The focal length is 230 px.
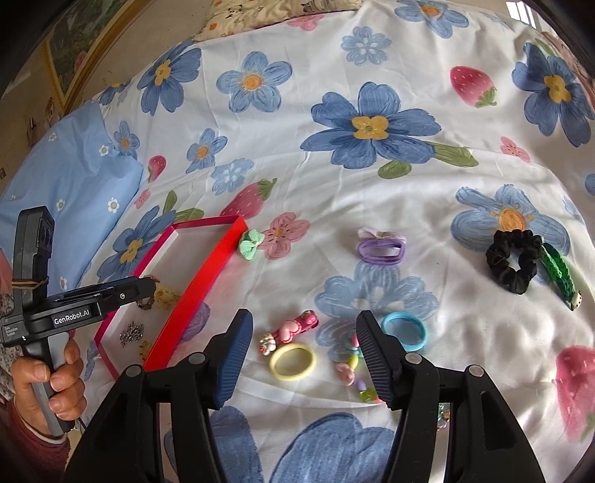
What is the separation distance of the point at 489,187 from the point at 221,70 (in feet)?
1.982

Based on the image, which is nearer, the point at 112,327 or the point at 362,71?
the point at 112,327

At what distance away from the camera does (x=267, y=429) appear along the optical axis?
136 mm

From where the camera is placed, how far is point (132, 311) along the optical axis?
0.309m

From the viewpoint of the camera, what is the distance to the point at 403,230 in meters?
0.232

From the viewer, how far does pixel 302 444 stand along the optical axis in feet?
0.397

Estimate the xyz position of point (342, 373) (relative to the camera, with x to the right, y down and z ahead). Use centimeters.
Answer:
(3.2, 9.3, 16.0)

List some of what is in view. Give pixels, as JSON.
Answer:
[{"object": "yellow hair ring", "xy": [292, 361]}]

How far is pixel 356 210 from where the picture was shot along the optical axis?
0.275 meters

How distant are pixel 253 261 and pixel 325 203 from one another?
4.82 inches

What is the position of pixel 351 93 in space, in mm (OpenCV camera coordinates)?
(107, -349, 401)

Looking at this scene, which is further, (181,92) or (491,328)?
(181,92)

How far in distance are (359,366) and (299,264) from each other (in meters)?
0.130

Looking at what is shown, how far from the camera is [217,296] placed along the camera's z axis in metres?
0.263

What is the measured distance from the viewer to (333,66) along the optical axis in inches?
14.77

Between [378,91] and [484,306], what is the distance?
18.11 inches

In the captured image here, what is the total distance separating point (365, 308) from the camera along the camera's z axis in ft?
0.639

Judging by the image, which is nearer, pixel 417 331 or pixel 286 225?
pixel 417 331
